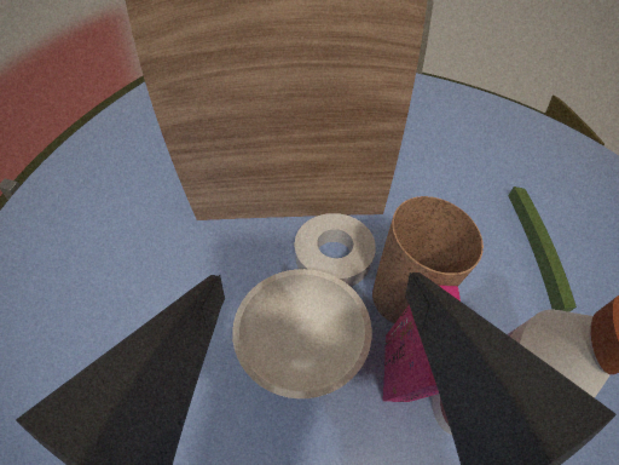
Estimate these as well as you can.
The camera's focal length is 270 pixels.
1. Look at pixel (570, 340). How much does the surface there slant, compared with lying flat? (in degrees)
57
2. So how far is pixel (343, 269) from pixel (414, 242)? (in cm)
6.2
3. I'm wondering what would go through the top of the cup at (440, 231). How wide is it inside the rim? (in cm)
6.1
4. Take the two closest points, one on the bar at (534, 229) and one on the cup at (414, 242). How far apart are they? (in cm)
15.2
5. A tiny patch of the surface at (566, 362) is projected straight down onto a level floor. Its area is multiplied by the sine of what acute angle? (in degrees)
33
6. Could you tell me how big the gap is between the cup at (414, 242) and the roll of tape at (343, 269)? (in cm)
0.9
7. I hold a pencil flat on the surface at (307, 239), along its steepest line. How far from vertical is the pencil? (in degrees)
90
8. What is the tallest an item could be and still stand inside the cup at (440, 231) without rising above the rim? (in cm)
8.4
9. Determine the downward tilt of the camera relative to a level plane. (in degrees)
51
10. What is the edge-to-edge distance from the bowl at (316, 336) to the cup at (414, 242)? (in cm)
1.8
